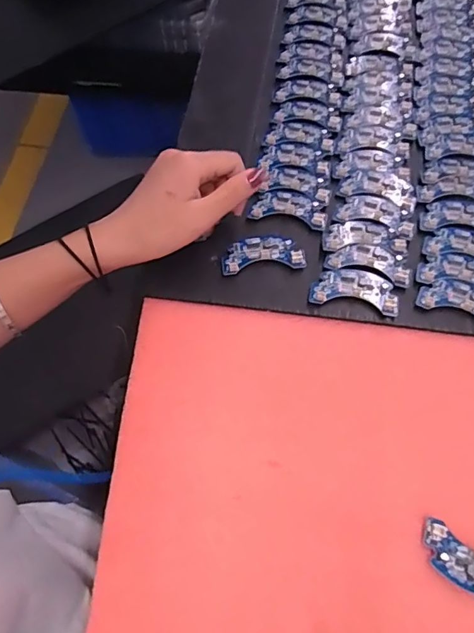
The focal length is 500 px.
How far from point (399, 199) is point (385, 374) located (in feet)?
0.501

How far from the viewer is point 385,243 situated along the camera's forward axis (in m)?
0.398

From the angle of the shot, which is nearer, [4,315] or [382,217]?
[4,315]

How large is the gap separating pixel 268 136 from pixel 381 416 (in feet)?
0.874

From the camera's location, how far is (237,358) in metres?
0.379

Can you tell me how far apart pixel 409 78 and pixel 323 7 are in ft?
0.448

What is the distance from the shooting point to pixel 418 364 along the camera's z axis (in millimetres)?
367

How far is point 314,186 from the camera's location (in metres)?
0.427

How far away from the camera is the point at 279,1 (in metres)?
0.538

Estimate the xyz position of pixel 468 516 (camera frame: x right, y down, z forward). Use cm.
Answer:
(14.6, 12.6, 32.2)

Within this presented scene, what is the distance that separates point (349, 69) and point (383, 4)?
0.354 ft

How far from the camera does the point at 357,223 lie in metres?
0.409

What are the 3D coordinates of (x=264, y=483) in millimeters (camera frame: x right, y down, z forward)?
(18, 113, 342)

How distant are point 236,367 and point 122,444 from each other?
0.099 metres

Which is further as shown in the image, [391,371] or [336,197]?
[336,197]

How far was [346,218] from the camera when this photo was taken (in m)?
0.413

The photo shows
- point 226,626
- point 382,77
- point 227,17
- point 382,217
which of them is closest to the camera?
point 226,626

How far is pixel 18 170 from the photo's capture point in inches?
58.59

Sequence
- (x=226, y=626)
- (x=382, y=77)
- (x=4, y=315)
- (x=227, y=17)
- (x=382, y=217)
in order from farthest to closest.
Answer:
(x=227, y=17)
(x=382, y=77)
(x=382, y=217)
(x=4, y=315)
(x=226, y=626)

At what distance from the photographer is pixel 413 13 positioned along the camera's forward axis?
52.4 centimetres

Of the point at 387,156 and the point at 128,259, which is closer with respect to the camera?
the point at 128,259

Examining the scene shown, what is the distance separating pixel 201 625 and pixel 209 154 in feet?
1.024

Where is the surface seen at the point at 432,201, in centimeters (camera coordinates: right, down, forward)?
(16.4, -9.6, 41.9)
